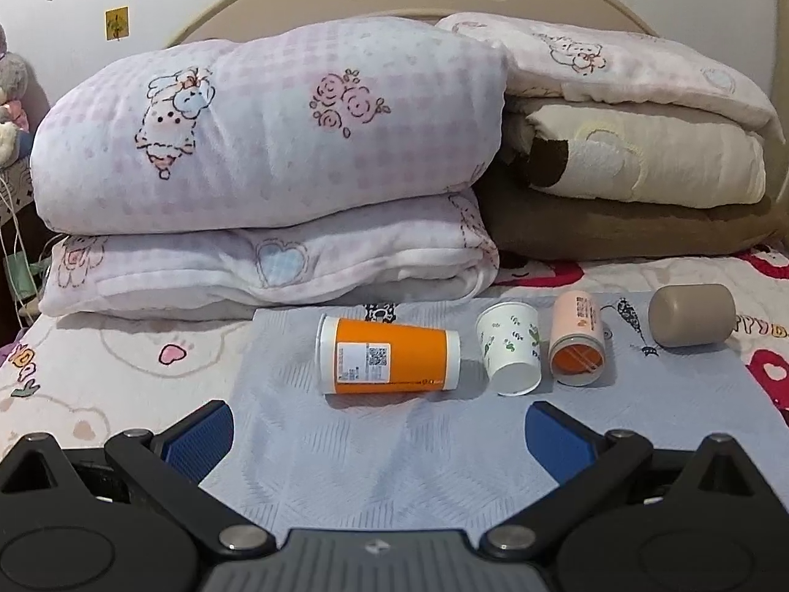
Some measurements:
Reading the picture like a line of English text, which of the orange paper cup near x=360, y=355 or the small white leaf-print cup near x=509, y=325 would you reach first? The orange paper cup
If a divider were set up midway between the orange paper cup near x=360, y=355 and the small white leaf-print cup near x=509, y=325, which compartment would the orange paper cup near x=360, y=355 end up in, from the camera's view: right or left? Left
